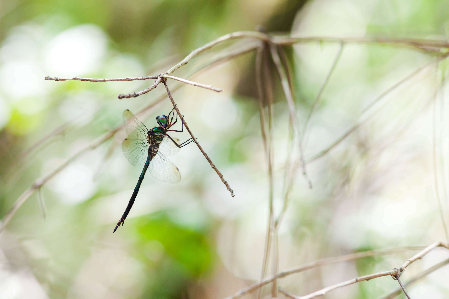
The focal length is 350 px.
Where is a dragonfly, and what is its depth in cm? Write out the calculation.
Pixel: (151, 150)
Opposite edges: (114, 232), (159, 115)
Apparent size = √((159 - 114)² + (232 - 115)²) = 125 px
True size ≈ 8.4 cm
Depth = focal length × true size / apparent size = 350 × 8.4 / 125 = 23.5 cm
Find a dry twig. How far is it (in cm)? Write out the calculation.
Pixel: (365, 111)
Opposite edges: (296, 163), (439, 60)
Apparent size = √((439 - 296)² + (163 - 60)²) = 176 px
True size ≈ 9.9 cm
Depth = focal length × true size / apparent size = 350 × 9.9 / 176 = 19.7 cm
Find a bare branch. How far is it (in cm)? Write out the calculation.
Pixel: (290, 107)
Opposite edges: (272, 44), (310, 188)
Apparent size = √((310 - 272)² + (188 - 44)²) = 149 px
True size ≈ 7.8 cm
Depth = focal length × true size / apparent size = 350 × 7.8 / 149 = 18.3 cm
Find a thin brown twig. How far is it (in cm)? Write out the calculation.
Pixel: (77, 155)
Opposite edges: (0, 223), (251, 47)
Apparent size = √((251 - 0)² + (223 - 47)²) = 307 px
True size ≈ 17.9 cm
Depth = focal length × true size / apparent size = 350 × 17.9 / 307 = 20.4 cm
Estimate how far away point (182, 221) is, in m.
0.317
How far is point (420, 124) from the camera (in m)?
0.321
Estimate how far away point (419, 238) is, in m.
0.281
